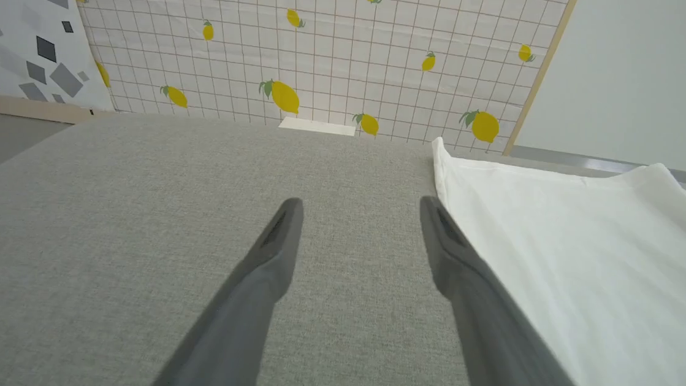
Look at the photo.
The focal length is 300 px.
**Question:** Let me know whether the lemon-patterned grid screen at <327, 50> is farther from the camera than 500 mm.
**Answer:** Yes

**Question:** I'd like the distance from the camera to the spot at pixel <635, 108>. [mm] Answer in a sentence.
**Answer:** From where the picture was taken, the spot at pixel <635, 108> is about 937 mm away.

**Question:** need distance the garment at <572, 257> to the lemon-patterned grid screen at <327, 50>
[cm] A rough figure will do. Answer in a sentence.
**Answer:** Between the garment at <572, 257> and the lemon-patterned grid screen at <327, 50>, the distance is 74 cm.

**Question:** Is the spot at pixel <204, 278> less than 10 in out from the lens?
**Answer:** Yes

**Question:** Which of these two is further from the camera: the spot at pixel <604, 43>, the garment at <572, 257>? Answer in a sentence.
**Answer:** Of the spot at pixel <604, 43> and the garment at <572, 257>, the one farther from the camera is the spot at pixel <604, 43>.

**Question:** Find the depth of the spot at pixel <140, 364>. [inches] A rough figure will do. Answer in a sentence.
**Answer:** Looking through the camera, the spot at pixel <140, 364> is about 6 in away.

